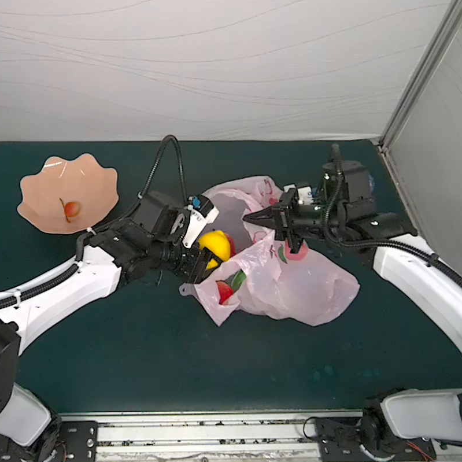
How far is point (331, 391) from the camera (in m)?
0.825
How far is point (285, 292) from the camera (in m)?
0.753
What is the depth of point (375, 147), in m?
1.257
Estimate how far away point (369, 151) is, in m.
1.261
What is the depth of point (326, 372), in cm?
83.7
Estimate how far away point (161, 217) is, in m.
0.655
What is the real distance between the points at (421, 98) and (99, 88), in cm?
86.6
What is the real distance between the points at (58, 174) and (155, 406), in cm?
61.0
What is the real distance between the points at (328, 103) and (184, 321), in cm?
72.0
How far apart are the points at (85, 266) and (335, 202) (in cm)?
38.8
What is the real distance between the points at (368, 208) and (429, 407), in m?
0.277
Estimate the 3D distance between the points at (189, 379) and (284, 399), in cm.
18.5
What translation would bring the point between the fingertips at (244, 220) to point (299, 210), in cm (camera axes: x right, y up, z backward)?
8.1, 2.3, 7.6
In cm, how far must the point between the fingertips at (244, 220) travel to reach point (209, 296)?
15.9
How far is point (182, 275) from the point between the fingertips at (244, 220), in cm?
16.0
